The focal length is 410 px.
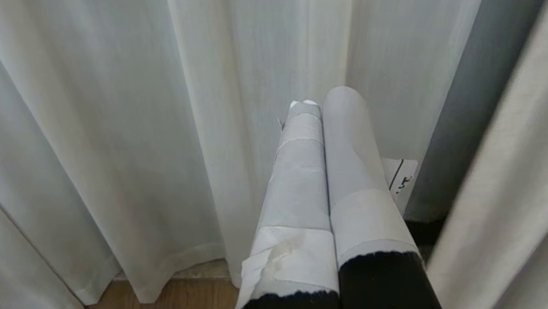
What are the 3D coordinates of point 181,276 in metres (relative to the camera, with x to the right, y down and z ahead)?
(-0.213, 0.280, 0.967)

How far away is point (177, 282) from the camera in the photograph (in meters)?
0.959

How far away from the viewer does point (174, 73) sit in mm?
573

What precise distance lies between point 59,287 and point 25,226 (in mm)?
198

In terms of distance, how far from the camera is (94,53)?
54.6 centimetres

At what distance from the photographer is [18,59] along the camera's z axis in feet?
1.689

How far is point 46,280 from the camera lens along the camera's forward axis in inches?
32.50

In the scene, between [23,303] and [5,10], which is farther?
[23,303]

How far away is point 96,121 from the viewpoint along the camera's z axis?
0.636 meters

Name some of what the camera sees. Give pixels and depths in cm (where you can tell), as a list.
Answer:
- small white label (402, 178)
- sheer (69, 96): 58.6 cm
- dark grey upright strip (503, 65)

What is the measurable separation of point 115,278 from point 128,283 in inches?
1.22

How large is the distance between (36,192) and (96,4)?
1.258ft

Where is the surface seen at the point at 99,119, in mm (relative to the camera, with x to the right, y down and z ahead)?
(-266, -54, 633)

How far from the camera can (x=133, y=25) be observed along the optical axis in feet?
1.701

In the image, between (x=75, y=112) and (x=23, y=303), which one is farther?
(x=23, y=303)

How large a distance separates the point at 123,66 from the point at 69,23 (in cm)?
8.3

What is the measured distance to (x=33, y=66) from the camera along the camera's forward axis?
530mm
